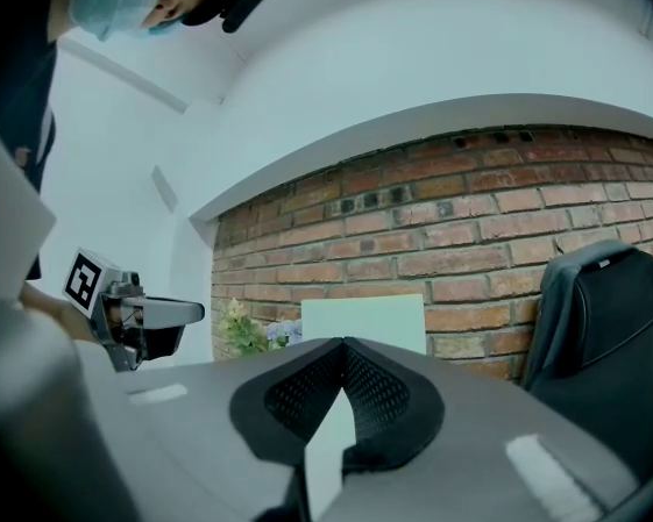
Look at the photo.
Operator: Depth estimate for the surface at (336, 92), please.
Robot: 32.9 cm from the camera.
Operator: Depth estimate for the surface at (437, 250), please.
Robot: 32.3 cm from the camera.
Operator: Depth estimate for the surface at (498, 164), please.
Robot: 25.4 cm from the camera.
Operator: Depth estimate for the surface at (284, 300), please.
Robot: 51.8 cm from the camera.
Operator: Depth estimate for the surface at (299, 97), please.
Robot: 40.1 cm from the camera.
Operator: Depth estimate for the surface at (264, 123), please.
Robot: 46.7 cm from the camera.
